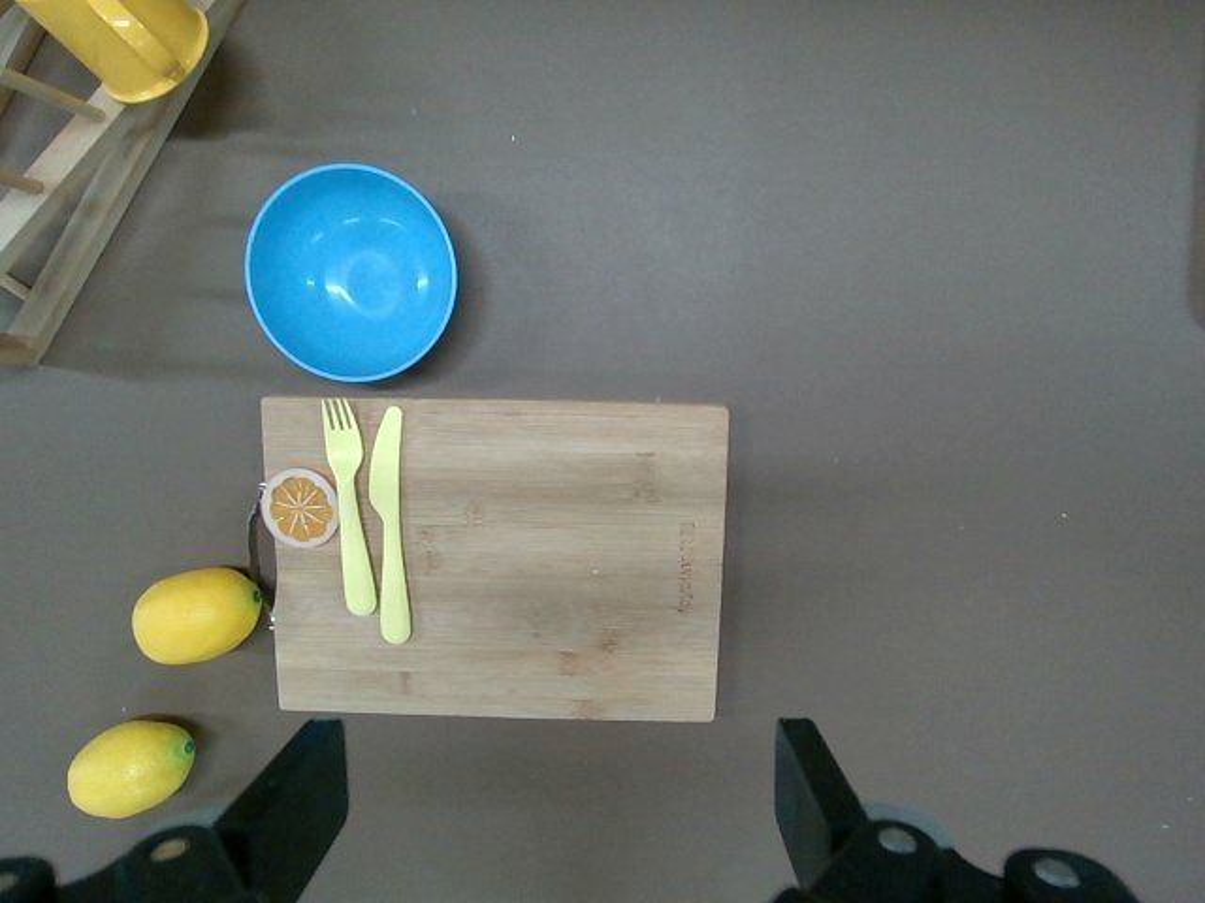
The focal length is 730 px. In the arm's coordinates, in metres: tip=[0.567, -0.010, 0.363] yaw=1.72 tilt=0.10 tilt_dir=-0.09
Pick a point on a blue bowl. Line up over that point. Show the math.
Blue bowl: at (349, 249)
Where the gripper would land: (606, 453)
Error right in the picture ≈ -0.173 m
Error up in the picture ≈ 0.142 m
Picture right, in the arm's axes = (cos(yaw), sin(yaw)) = (cos(1.72), sin(1.72)) = (-0.149, 0.989)
Picture up, in the arm's axes = (-sin(yaw), cos(yaw)) = (-0.989, -0.149)
Move = error right × picture right + error up × picture up = -0.173 × (-0.149, 0.989) + 0.142 × (-0.989, -0.149) = (-0.115, -0.192) m
Goal = tip + move = (0.567, -0.010) + (-0.115, -0.192) = (0.452, -0.202) m
Length of the move = √((-0.115)² + (-0.192)²) = 0.224 m
Lined up already (within 0.02 m)? 0.224 ≥ 0.02, so no
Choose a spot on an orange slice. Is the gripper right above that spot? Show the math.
Orange slice: at (298, 508)
Where the gripper would land: (606, 453)
Error right in the picture ≈ -0.221 m
Error up in the picture ≈ -0.037 m
Picture right, in the arm's axes = (cos(yaw), sin(yaw)) = (cos(1.72), sin(1.72)) = (-0.149, 0.989)
Picture up, in the arm's axes = (-sin(yaw), cos(yaw)) = (-0.989, -0.149)
Move = error right × picture right + error up × picture up = -0.221 × (-0.149, 0.989) + (-0.037) × (-0.989, -0.149) = (0.070, -0.213) m
Goal = tip + move = (0.567, -0.010) + (0.070, -0.213) = (0.637, -0.223) m
Length of the move = √(0.070² + (-0.213)²) = 0.224 m
Lined up (within 0.02 m)? 0.224 ≥ 0.02, so no
